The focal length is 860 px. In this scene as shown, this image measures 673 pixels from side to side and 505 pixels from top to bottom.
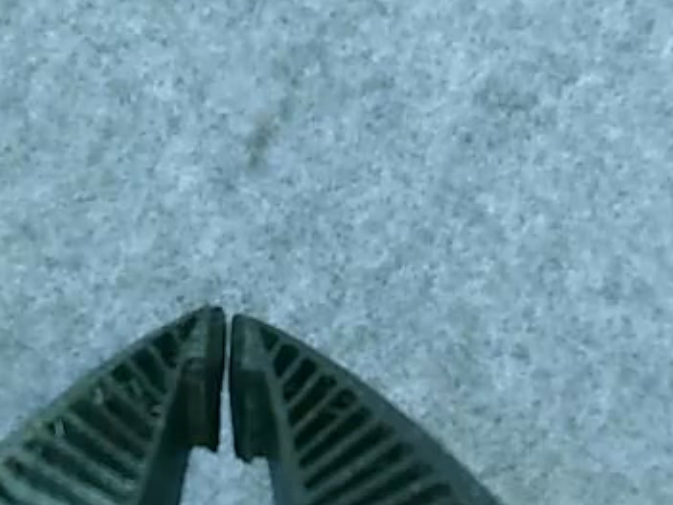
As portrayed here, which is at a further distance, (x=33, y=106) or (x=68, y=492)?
(x=33, y=106)

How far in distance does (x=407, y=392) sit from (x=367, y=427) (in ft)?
0.131

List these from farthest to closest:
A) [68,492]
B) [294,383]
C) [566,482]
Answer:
[566,482] → [294,383] → [68,492]

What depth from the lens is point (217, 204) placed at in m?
0.144

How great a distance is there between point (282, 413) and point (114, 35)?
0.253ft

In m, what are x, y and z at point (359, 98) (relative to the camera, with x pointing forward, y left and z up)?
(0.147, -0.004, 0.026)

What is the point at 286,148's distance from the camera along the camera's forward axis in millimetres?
146

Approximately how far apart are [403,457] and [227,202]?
60 millimetres

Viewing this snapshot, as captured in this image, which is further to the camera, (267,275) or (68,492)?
(267,275)

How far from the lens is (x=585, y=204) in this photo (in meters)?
0.147

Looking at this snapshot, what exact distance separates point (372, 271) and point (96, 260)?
0.046 m

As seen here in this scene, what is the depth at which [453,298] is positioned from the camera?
14.4 centimetres

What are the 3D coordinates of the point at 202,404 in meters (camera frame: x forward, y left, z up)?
(0.113, 0.017, -0.019)

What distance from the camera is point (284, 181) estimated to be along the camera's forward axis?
5.70 inches

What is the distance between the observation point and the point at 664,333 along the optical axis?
5.70 inches

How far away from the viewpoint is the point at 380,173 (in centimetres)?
14.6

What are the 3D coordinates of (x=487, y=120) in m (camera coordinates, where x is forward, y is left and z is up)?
(0.148, -0.026, 0.023)

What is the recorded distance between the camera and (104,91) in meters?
0.145

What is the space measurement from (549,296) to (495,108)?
0.107 feet

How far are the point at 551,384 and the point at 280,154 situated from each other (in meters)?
0.057

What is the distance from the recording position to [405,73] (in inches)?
5.83

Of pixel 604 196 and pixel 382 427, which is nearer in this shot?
pixel 382 427

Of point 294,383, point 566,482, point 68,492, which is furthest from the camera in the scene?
point 566,482
